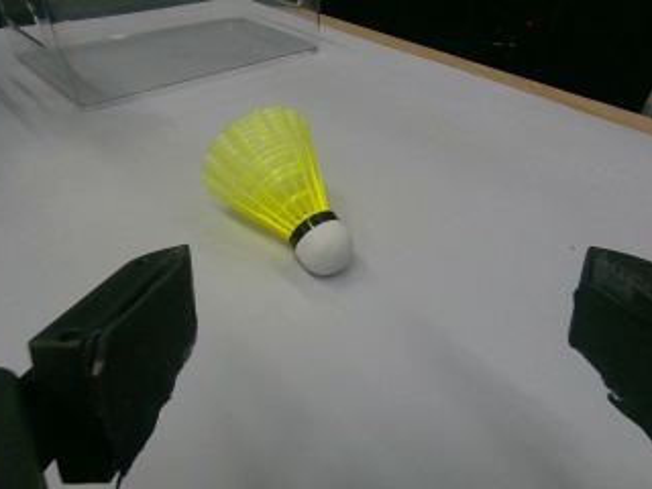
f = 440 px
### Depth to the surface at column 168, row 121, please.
33.5cm

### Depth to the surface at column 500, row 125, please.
34.7cm

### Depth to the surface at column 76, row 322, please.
6.3cm

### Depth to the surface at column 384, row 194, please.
27.1cm

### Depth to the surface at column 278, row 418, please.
16.2cm

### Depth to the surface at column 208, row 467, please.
14.7cm

